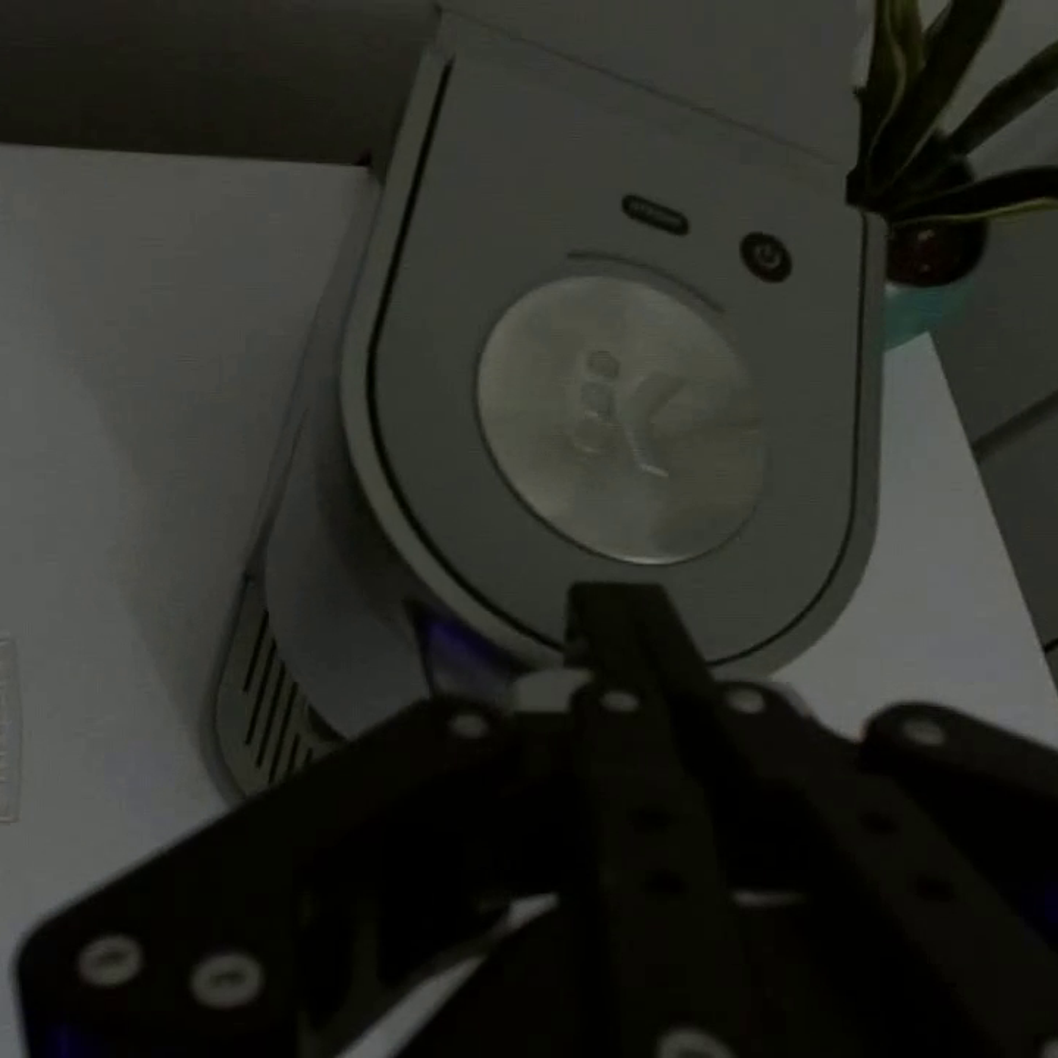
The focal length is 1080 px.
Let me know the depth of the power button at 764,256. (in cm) 24 cm
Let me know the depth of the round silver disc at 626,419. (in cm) 21 cm
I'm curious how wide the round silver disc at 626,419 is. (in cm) 6 cm
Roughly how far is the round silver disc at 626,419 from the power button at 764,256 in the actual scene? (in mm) 57 mm
